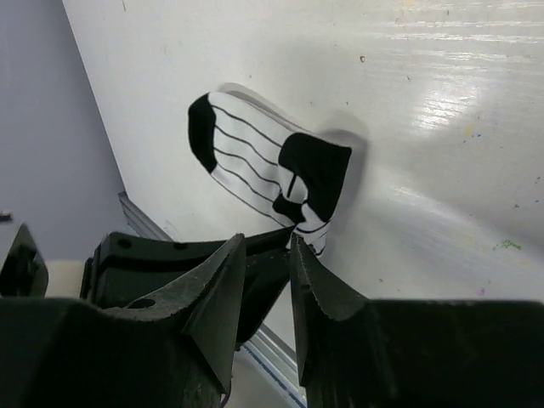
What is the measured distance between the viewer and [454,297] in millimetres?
168

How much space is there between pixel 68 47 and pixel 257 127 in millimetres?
461

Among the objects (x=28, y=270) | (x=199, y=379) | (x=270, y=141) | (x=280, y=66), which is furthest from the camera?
(x=270, y=141)

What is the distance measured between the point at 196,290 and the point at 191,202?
31.7 centimetres

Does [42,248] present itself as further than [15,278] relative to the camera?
Yes

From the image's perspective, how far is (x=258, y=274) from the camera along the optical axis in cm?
20.7

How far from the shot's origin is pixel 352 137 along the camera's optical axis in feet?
0.578

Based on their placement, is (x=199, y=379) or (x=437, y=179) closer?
(x=199, y=379)

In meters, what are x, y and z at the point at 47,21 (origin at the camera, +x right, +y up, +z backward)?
(-0.342, 0.267, -0.488)

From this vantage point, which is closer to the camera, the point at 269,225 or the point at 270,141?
the point at 270,141

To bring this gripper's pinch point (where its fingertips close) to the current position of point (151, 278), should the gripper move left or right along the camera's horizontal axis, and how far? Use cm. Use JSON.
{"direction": "left", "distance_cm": 6.4}

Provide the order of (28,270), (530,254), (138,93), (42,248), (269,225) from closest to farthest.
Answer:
(530,254) < (28,270) < (269,225) < (138,93) < (42,248)

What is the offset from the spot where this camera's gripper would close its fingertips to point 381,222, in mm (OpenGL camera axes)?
(62, 7, -35)

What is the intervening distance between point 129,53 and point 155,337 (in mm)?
385

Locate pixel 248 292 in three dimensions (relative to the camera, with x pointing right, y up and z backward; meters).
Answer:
(-0.019, -0.057, -0.212)

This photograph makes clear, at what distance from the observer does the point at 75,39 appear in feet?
1.600

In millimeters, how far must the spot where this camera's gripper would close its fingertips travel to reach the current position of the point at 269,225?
127

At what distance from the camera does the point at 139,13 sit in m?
0.302

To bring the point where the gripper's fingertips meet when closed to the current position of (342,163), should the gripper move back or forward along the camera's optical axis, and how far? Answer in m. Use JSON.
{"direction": "forward", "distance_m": 0.024}

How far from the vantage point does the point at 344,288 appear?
8.8 centimetres

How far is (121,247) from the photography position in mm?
190

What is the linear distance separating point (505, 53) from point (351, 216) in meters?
0.111

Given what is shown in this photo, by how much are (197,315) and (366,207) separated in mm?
138

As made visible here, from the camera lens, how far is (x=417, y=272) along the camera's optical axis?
0.179 meters

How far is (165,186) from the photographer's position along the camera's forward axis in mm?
439

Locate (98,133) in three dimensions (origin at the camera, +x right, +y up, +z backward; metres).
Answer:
(-0.321, 0.123, -0.589)

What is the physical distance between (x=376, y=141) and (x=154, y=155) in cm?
33.4
